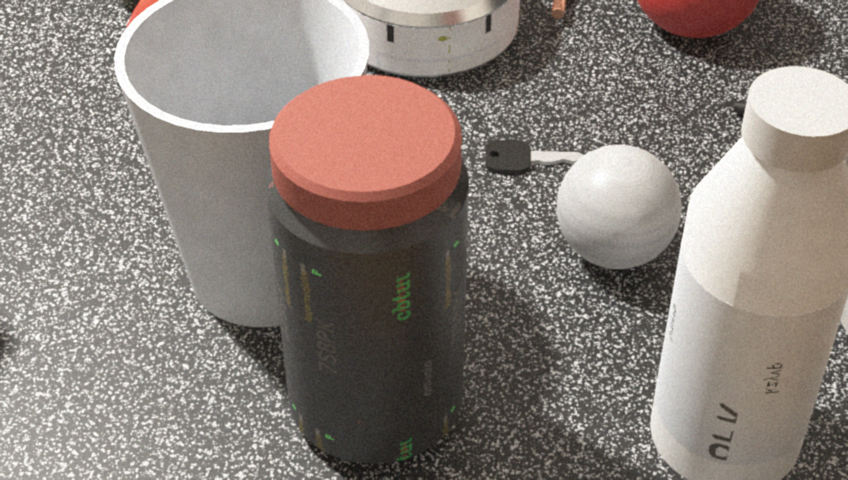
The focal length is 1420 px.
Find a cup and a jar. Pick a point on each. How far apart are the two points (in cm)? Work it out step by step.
Cup: pixel (227, 87), depth ≈ 52.2 cm
Jar: pixel (370, 265), depth ≈ 40.6 cm
Offset across the image ≈ 8.5 cm
Depth offset = 52.2 − 40.6 = 11.6 cm
Total distance = √(offset across the image² + depth offset²) = √(8.5² + 11.6²) = 14.4 cm
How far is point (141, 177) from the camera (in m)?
0.583
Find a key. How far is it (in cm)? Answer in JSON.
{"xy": [521, 157], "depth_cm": 58.7}
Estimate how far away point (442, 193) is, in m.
0.405
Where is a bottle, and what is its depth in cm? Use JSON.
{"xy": [758, 286], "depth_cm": 40.4}
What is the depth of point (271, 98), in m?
0.528
